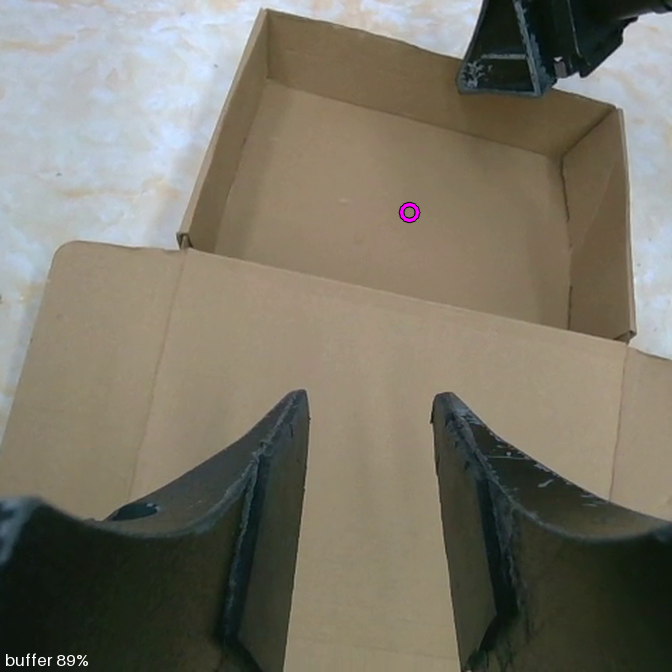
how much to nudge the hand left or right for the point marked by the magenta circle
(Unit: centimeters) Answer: 2.2 centimeters to the right
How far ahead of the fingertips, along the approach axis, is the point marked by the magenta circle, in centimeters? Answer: 24.1 centimeters
